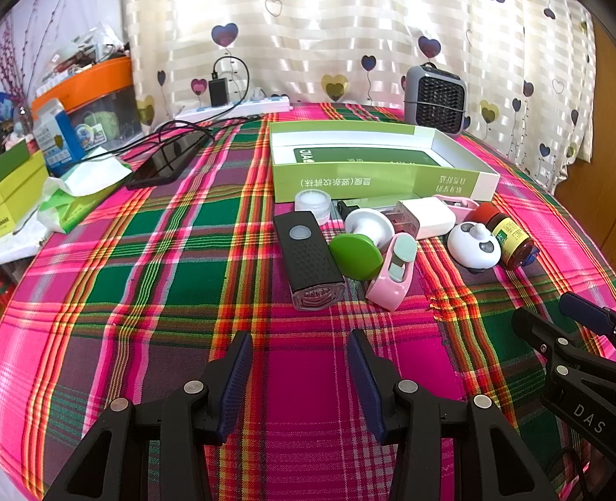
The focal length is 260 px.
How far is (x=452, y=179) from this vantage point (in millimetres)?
216

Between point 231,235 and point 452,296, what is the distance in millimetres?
158

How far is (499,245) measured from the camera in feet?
0.53

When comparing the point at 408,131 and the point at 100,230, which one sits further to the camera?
the point at 408,131

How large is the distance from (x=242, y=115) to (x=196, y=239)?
0.42m

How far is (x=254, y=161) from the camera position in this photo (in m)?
0.28

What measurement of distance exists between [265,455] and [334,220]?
164 millimetres

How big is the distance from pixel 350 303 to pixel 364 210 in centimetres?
5.7

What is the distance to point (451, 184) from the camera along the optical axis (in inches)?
8.61

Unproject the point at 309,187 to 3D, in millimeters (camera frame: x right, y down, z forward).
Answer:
(2, -51, 207)

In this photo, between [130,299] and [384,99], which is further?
[384,99]

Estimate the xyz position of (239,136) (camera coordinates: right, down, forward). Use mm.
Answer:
(-102, -176, 361)

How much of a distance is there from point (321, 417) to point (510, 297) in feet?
0.50

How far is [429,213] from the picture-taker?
7.01 inches

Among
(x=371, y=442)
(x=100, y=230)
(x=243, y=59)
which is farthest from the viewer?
(x=243, y=59)

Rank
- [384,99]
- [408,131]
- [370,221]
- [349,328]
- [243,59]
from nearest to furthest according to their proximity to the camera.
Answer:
[349,328] < [370,221] < [408,131] < [243,59] < [384,99]

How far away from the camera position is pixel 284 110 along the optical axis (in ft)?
1.62

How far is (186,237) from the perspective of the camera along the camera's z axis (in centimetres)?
18.6

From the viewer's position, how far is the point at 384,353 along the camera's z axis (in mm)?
118

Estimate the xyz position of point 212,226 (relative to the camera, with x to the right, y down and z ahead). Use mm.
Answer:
(-75, -19, 194)

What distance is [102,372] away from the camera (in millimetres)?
100

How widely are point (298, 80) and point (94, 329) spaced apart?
63.9 cm

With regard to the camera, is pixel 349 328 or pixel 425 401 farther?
pixel 349 328
